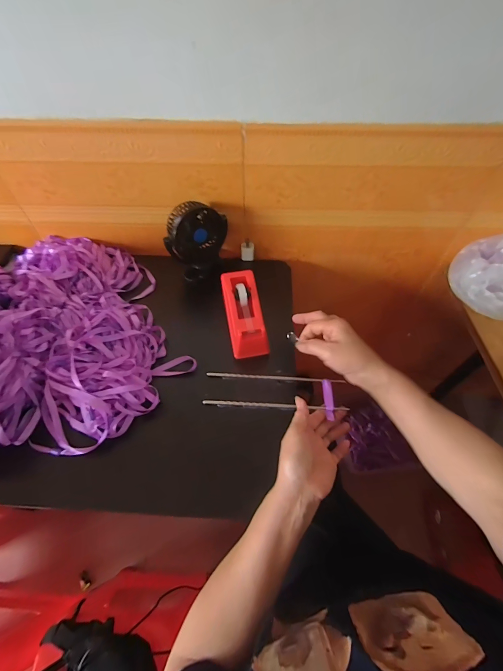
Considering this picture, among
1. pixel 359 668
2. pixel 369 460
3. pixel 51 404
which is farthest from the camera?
pixel 369 460

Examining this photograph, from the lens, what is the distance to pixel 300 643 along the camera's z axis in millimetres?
266

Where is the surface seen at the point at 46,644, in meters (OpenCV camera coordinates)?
(-0.365, 0.552, 0.535)

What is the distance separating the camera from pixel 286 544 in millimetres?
343

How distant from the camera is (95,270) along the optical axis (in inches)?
23.89

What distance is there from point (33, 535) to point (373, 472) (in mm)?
1287

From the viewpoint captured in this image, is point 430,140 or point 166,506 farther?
point 430,140

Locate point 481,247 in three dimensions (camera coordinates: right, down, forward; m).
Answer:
(0.492, -0.188, 0.642)

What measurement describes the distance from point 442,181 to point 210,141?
1.393 feet

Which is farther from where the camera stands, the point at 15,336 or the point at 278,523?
the point at 15,336

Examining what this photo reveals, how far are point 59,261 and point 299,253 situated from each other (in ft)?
1.624

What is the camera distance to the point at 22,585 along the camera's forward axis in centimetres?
106.2

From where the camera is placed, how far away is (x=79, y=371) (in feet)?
1.447

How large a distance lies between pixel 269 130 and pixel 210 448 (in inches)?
20.69

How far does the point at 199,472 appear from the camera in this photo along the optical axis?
18.55 inches

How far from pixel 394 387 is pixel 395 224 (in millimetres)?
396

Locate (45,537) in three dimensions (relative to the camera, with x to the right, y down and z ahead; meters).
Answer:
(-0.787, 0.771, 1.144)

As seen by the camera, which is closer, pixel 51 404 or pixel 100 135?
pixel 51 404

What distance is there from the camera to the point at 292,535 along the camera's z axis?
0.347 meters

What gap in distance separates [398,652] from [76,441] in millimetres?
428

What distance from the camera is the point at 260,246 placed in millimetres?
670

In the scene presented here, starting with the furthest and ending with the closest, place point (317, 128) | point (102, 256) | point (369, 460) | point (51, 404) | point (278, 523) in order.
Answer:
point (369, 460)
point (102, 256)
point (317, 128)
point (51, 404)
point (278, 523)

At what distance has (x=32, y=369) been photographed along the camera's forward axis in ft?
1.479
